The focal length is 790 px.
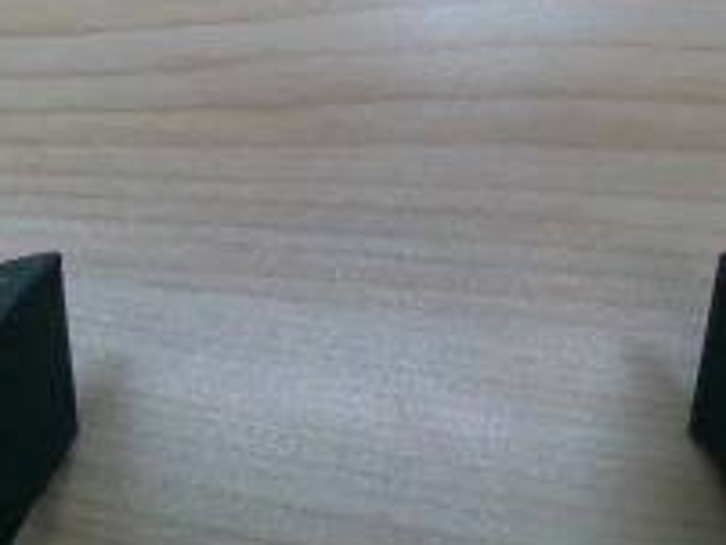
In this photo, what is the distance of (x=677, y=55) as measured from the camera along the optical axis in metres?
0.128

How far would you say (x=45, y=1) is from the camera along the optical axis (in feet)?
0.423

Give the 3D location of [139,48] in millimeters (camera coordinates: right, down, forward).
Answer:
(-37, -37, 125)

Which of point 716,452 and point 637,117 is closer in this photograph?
point 716,452

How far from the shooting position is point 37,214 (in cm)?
11.1

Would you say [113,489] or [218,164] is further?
[218,164]

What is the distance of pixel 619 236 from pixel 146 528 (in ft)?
0.244

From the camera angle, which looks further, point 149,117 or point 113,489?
point 149,117

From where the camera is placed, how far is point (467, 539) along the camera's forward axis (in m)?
0.095

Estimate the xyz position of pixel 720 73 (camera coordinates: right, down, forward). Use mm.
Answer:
(57, -32, 126)

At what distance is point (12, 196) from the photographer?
0.367ft

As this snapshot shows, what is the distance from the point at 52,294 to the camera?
7.4cm

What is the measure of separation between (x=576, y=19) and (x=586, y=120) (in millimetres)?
21

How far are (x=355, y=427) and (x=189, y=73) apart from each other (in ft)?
0.204

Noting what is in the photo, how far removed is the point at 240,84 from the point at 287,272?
0.111ft

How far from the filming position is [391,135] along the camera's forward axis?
0.391ft

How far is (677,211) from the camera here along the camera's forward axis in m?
0.115

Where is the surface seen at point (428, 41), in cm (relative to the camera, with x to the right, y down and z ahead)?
(1.0, -3.8, 12.8)

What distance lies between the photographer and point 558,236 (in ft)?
0.370

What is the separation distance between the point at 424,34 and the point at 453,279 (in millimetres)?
44
